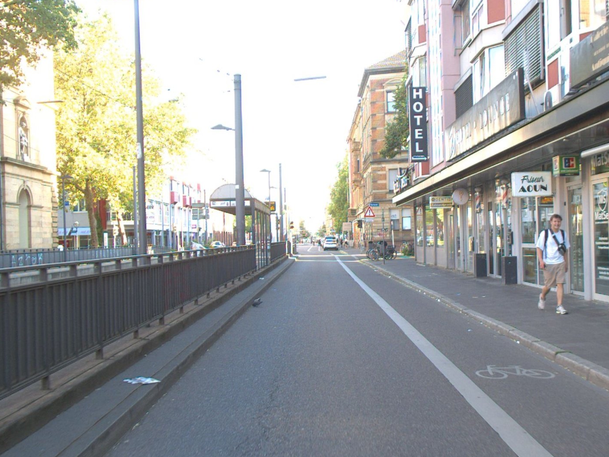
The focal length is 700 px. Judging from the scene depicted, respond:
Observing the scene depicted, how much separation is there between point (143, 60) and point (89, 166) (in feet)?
149

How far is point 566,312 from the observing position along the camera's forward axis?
491 inches

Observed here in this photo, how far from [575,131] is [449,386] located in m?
6.68

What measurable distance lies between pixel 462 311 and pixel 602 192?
359cm

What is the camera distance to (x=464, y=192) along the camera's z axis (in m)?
24.4

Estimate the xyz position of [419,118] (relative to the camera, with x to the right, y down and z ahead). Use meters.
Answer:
(4.84, -4.39, 29.32)

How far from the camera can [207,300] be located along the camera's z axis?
1381cm

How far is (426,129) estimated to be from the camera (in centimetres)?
3340

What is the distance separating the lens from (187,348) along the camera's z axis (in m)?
8.98

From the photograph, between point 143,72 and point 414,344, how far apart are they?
533cm

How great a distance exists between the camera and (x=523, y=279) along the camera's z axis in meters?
18.8

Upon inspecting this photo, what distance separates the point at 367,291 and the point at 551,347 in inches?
439

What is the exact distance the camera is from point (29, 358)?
5.29 meters

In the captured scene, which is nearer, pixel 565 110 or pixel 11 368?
pixel 11 368

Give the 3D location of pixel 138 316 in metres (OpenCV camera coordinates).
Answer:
(-2.00, 1.00, 8.48)

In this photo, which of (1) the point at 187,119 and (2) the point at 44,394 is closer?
(2) the point at 44,394

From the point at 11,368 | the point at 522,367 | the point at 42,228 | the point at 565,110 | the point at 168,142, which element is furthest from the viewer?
the point at 168,142

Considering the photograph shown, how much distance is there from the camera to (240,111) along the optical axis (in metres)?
23.0

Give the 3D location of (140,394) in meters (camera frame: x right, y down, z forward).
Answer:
(-1.47, 1.42, 6.30)

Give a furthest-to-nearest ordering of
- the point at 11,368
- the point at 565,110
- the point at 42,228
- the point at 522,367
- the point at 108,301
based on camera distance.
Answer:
the point at 42,228 → the point at 565,110 → the point at 522,367 → the point at 108,301 → the point at 11,368

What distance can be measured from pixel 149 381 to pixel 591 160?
33.8ft

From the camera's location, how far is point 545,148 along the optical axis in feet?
46.1
